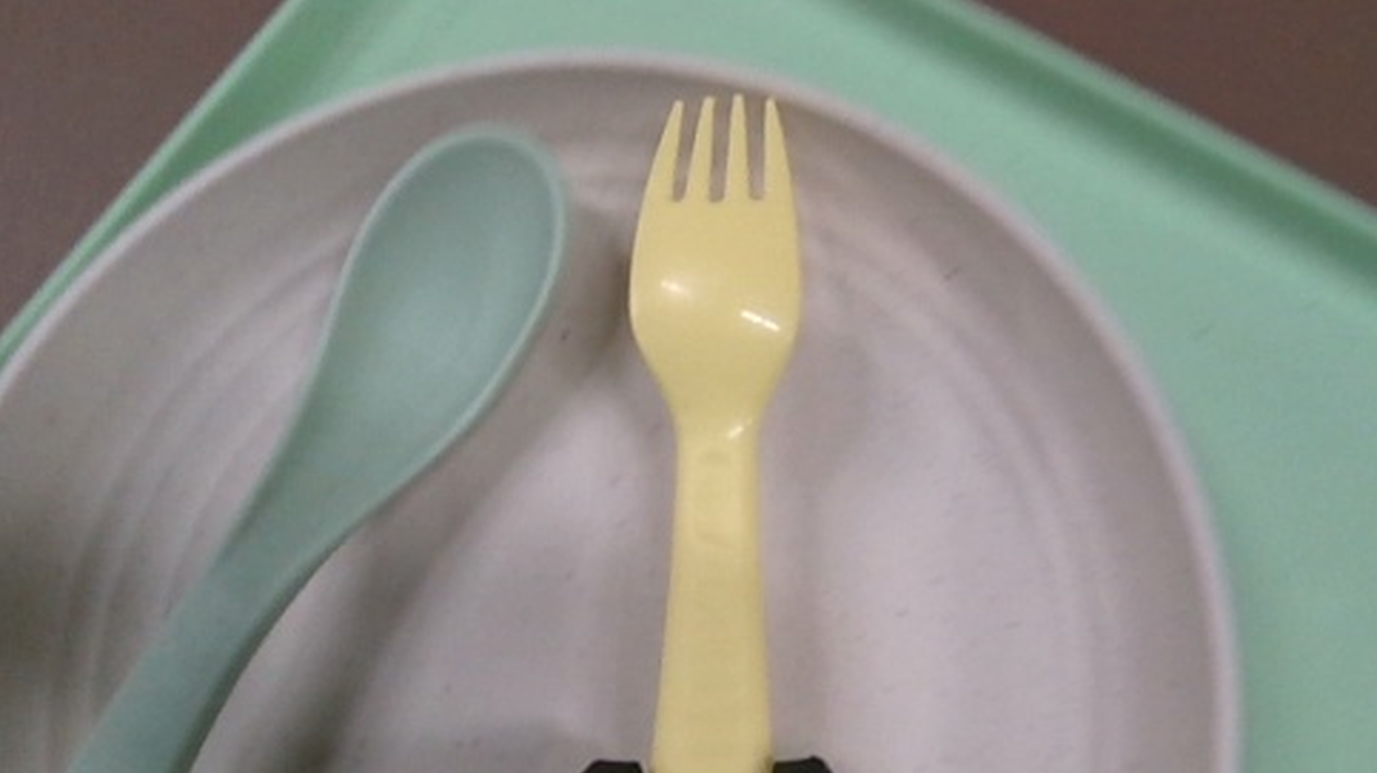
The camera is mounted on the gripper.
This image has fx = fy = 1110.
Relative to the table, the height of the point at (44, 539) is 0.6 in.
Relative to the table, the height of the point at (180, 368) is 0.7 in.
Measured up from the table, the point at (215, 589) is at 1.0 in.
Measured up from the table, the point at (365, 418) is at 0.8 in.
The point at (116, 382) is 0.8 in above the table.
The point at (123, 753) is 1.1 in above the table.
